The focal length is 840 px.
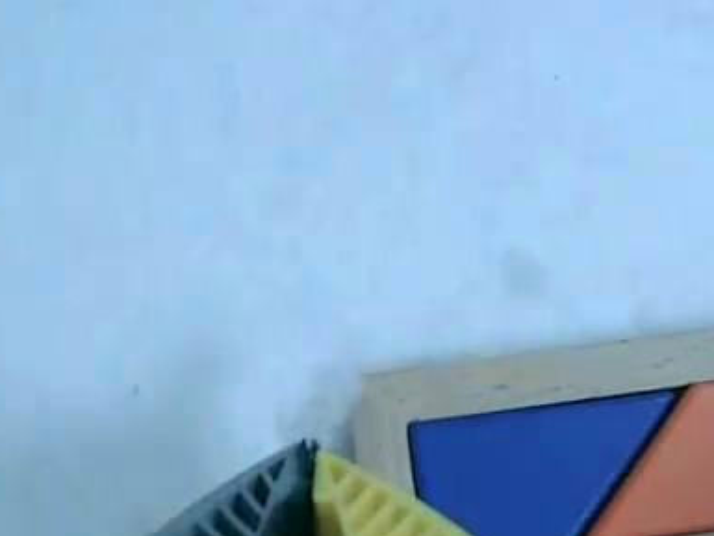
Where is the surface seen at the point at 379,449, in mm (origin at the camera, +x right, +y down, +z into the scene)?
(4, 32, 145)

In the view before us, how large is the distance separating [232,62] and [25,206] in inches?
2.03

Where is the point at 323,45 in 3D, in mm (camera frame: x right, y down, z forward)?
(-7, -46, 180)

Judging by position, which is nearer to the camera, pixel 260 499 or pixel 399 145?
pixel 260 499

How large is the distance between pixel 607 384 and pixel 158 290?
86mm

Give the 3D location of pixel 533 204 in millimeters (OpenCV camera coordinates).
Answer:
(35, -13, 169)

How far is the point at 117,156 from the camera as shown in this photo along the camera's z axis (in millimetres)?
172

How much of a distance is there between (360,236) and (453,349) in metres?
0.029

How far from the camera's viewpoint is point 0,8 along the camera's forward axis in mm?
183

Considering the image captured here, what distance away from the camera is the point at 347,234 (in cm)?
16.7

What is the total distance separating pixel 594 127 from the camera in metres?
0.174

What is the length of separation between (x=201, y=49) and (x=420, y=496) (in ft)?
0.336

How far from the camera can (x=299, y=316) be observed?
0.161 meters

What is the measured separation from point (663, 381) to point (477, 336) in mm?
34

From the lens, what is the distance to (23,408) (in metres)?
0.156

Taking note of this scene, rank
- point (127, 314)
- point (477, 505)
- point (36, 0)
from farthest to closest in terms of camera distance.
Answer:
point (36, 0), point (127, 314), point (477, 505)

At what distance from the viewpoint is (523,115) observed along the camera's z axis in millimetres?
175

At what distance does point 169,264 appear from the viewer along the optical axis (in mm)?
165

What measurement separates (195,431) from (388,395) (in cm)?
3.7

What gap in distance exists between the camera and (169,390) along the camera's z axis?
0.515ft

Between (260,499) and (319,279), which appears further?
(319,279)

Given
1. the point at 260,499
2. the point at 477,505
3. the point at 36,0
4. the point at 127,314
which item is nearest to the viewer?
the point at 260,499
